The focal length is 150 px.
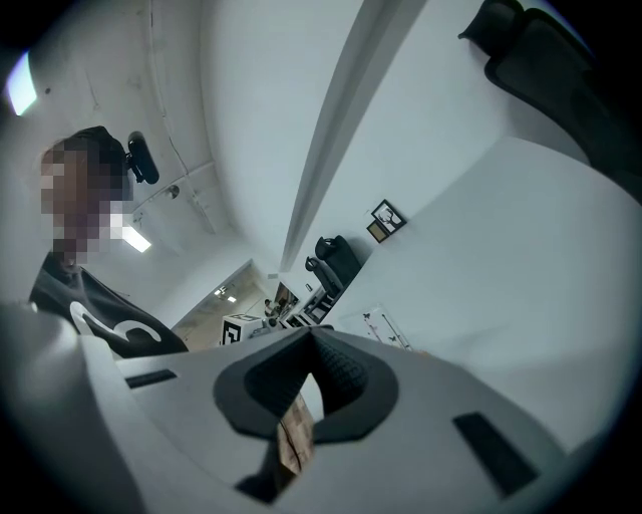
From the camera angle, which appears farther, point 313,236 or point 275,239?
point 275,239

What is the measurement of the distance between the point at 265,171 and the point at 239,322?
4.115ft

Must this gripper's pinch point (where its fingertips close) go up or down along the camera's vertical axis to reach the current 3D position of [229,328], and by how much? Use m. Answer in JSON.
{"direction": "down", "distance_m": 0.079}

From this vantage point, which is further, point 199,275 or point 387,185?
point 199,275

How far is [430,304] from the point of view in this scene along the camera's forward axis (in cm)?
24.4

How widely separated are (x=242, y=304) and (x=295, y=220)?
509.2 centimetres

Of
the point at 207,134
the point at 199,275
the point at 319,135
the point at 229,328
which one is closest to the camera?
the point at 229,328

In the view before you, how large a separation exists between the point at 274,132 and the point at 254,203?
960 mm

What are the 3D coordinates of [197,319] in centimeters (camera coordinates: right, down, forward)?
(-445.3, 235.1, 441.8)

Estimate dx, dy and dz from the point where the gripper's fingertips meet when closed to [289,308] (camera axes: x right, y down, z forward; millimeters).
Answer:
(-637, 1114, 3083)

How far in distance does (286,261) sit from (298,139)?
1865 millimetres

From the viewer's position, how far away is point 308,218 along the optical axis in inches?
55.89

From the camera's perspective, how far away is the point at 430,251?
14.75 inches

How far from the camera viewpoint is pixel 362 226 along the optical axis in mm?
1070

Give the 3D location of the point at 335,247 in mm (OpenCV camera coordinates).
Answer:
(136, -66, 1211)

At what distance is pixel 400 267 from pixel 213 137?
85.70 inches

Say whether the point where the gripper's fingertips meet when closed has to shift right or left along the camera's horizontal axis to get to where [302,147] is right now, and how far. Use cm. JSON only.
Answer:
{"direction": "left", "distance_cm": 8.8}

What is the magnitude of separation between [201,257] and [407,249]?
3.263 metres

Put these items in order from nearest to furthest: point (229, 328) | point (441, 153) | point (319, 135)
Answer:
point (229, 328)
point (441, 153)
point (319, 135)

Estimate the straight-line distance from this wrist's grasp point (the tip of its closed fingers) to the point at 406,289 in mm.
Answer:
347

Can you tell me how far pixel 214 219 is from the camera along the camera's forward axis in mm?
2456

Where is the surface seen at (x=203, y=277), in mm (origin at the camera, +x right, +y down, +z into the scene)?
(-2108, 401, 2357)

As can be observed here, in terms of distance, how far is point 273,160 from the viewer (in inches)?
38.79

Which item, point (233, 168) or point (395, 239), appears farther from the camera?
point (233, 168)

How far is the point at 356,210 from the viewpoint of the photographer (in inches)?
39.84

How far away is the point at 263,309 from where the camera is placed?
5315mm

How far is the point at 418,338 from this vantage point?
0.211 m
